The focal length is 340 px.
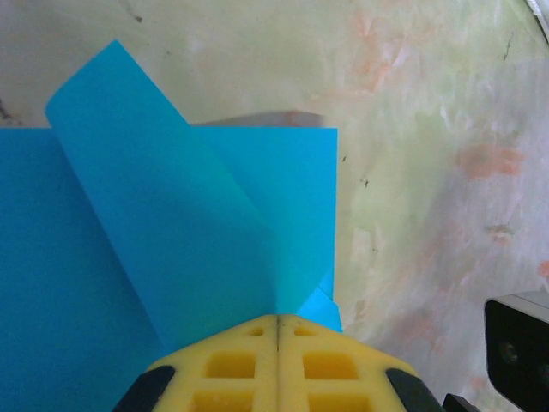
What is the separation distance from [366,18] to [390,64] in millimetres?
22

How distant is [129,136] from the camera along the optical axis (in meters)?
0.063

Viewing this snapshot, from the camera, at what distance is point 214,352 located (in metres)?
0.071

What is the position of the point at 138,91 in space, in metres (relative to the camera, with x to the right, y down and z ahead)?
(-0.026, -0.022, 0.063)

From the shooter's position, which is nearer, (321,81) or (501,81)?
(321,81)

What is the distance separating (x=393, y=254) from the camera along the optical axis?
14.7cm

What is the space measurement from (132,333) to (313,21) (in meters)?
0.097

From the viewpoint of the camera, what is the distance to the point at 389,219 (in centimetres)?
14.1

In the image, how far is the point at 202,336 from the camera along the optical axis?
0.079m

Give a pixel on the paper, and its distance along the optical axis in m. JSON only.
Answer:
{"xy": [171, 257], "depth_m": 0.072}

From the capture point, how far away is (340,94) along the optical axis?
0.367 ft

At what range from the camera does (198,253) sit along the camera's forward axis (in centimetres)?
7.6

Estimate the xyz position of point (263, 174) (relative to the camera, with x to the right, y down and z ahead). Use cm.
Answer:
(-0.3, -0.8, 8.7)

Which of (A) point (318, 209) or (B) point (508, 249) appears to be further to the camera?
(B) point (508, 249)

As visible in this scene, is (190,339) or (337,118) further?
(337,118)

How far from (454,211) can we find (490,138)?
6.9 centimetres

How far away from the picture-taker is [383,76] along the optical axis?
12.8 centimetres
